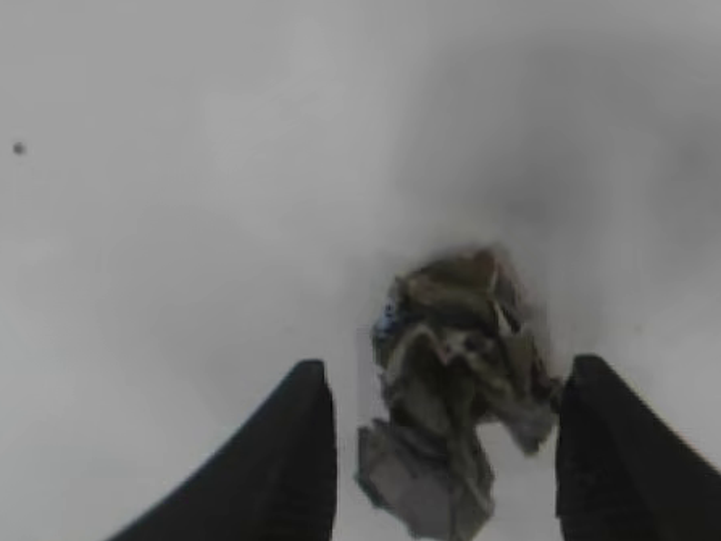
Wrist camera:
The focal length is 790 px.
sensor-to-grey crumpled paper ball distance (centimetres):
11.6
up-down alignment to the grey crumpled paper ball, tool frame (centimetres; use signs: + is down):
0.1
